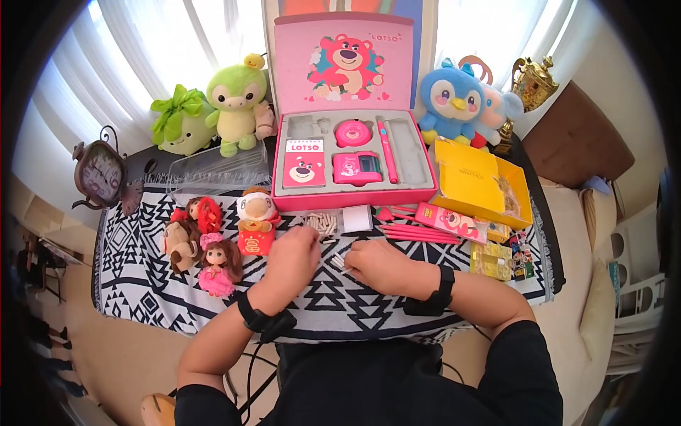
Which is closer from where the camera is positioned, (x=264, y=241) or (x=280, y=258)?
(x=280, y=258)

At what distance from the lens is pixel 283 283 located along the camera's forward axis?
0.305 m

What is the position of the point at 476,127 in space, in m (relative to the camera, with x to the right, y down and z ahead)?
(0.347, -0.243, 0.441)

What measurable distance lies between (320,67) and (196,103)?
11.76 inches

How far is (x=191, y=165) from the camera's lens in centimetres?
48.7

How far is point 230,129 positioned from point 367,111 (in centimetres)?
33.8

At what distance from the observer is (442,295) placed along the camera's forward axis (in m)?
0.288

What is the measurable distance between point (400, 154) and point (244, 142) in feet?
1.213

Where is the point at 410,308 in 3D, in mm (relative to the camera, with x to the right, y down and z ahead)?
(119, 147, 338)

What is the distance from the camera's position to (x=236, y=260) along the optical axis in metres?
0.386

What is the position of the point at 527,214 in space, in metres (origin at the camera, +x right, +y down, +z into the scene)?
(0.468, -0.020, 0.398)

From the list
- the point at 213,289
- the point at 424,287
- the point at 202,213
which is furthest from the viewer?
the point at 202,213

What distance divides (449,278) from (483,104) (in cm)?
41.4

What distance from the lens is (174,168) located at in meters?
0.479

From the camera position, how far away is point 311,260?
0.346 m

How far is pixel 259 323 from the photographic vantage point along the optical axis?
0.989 feet

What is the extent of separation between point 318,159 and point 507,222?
1.457 feet

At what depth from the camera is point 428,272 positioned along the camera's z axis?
0.302 metres

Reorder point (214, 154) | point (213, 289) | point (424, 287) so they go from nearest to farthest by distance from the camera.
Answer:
point (424, 287)
point (213, 289)
point (214, 154)

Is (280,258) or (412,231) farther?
(412,231)

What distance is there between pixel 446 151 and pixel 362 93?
0.235 m

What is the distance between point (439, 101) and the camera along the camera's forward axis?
0.393 metres
